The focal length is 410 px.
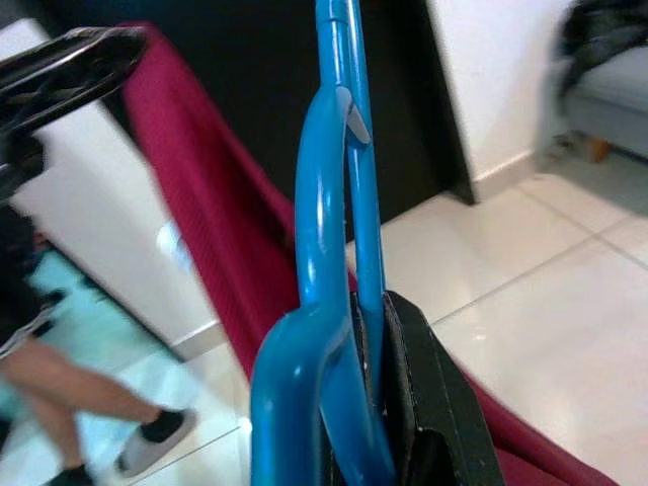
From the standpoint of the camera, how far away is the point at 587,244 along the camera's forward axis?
1024 millimetres

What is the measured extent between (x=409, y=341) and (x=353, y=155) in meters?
0.048

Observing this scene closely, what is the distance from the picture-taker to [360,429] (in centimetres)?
6.5

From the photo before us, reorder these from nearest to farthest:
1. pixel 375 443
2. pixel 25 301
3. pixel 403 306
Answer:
pixel 375 443
pixel 403 306
pixel 25 301

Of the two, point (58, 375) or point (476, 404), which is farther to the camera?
point (58, 375)

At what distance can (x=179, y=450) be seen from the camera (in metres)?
1.103

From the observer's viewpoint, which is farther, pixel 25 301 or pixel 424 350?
pixel 25 301

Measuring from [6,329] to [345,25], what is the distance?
1053mm

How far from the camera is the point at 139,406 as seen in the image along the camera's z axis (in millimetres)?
1081

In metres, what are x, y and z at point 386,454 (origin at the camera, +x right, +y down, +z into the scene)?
(0.010, 0.036, 0.068)

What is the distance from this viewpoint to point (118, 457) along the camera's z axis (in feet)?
3.720

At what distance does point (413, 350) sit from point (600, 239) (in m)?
1.156

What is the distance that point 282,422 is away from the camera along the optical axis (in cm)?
5.8

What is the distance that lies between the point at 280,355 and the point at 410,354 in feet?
0.099

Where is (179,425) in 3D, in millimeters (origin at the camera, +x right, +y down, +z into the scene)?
(-401, 522, 1133)

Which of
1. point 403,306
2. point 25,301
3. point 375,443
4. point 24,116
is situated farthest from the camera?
point 25,301

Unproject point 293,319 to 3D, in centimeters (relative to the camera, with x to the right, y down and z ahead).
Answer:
(-0.5, 1.2, 6.1)

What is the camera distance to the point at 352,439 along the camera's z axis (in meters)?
0.064

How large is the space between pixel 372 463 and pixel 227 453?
3.715 ft

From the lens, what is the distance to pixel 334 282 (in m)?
0.064

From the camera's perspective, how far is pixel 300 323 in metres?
0.061

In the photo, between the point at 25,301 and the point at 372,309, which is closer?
the point at 372,309
